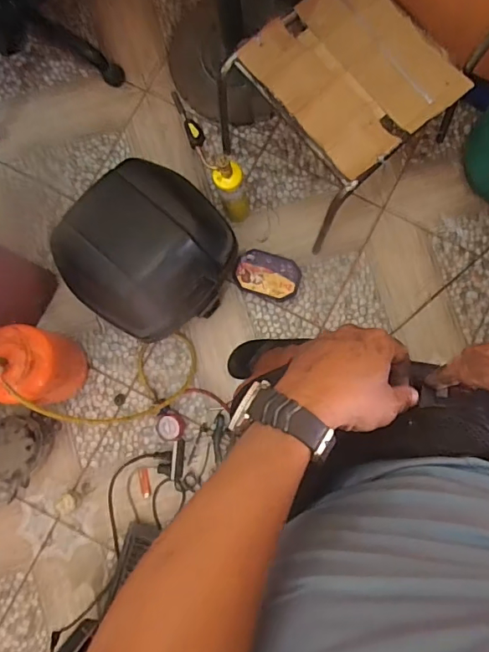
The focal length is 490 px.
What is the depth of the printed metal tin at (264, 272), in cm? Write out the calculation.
Edge pixels: (236, 264), (299, 285)
True size ≈ 18.9 cm
Size in pixels = √((299 - 236)² + (285 - 264)²) = 66 px
Distance = focal length · true size / size in pixels = 490 · 18.9 / 66 = 140.3 cm
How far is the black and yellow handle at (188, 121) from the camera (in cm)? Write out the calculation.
Edge pixels: (174, 90), (196, 148)
True size ≈ 14.8 cm
Size in pixels = √((196 - 174)² + (148 - 90)²) = 62 px
Distance = focal length · true size / size in pixels = 490 · 14.8 / 62 = 117.0 cm
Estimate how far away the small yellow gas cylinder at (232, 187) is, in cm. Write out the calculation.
Edge pixels: (222, 164), (246, 219)
True size ≈ 15.8 cm
Size in pixels = √((246 - 222)² + (219 - 164)²) = 60 px
Distance = focal length · true size / size in pixels = 490 · 15.8 / 60 = 129.0 cm
